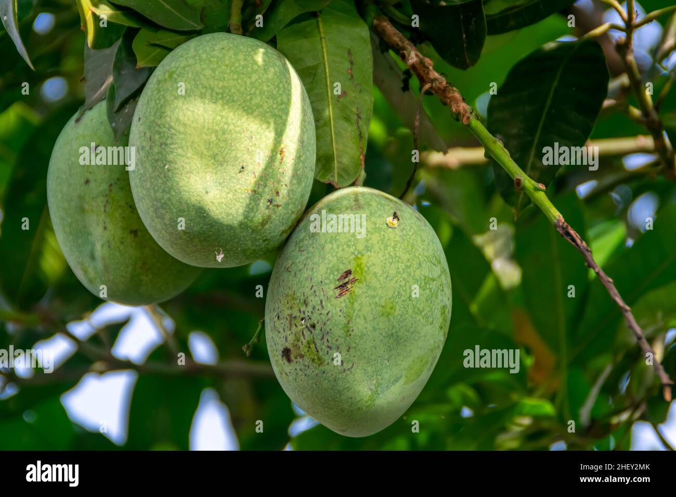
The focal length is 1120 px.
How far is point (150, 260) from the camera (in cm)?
55.5
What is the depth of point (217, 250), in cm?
50.9
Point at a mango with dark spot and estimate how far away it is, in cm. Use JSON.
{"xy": [358, 310], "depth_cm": 49.9}
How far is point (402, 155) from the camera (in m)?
0.788
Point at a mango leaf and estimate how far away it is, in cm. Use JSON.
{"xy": [547, 110], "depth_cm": 64.6}
